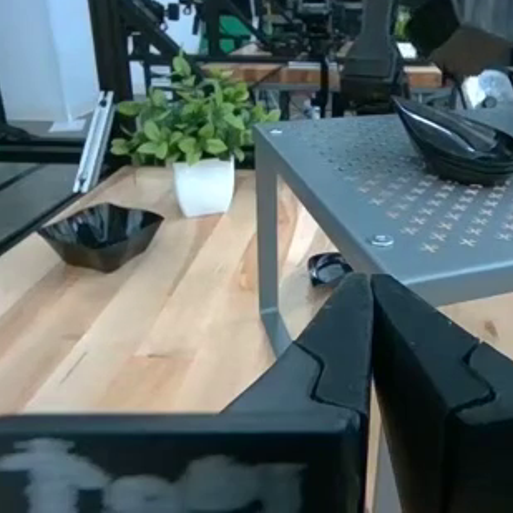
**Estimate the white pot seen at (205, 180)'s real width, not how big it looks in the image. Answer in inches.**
2.4

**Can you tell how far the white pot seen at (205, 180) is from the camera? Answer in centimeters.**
58.1

